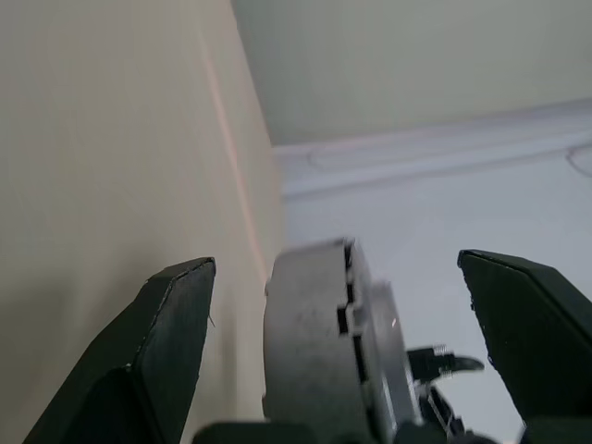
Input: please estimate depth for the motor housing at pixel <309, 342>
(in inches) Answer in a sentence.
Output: Looking through the camera, the motor housing at pixel <309, 342> is about 3.3 in away.
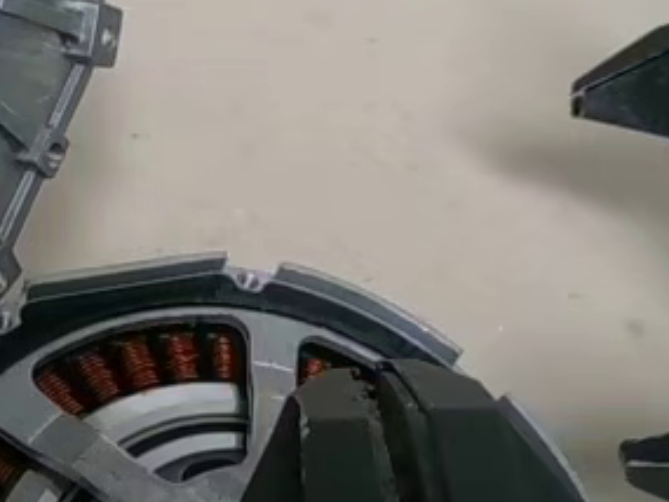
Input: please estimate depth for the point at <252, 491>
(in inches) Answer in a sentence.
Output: Looking through the camera, the point at <252, 491> is about 3.2 in away.
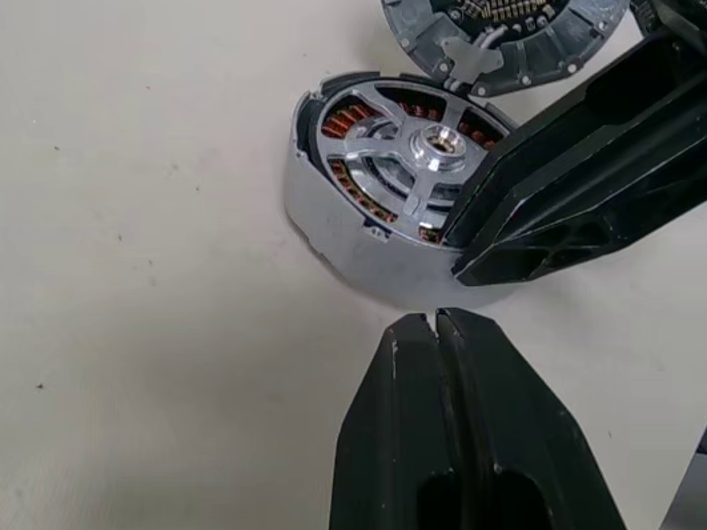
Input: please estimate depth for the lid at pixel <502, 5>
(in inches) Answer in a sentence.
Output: Looking through the camera, the lid at pixel <502, 5> is about 6.3 in away.
